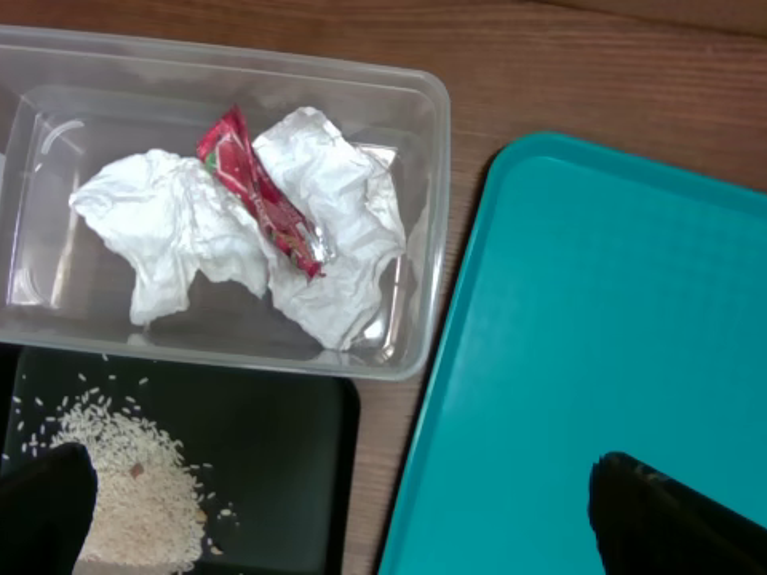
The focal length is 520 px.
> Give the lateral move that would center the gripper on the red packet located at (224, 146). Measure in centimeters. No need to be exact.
9 left
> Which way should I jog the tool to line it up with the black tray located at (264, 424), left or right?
left
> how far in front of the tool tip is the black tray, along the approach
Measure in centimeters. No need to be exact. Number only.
24
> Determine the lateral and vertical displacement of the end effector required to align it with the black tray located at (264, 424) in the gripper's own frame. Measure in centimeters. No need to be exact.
6 left, 19 down
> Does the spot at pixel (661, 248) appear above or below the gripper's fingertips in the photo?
above
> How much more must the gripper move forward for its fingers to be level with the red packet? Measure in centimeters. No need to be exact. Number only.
30
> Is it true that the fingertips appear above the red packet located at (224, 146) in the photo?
no
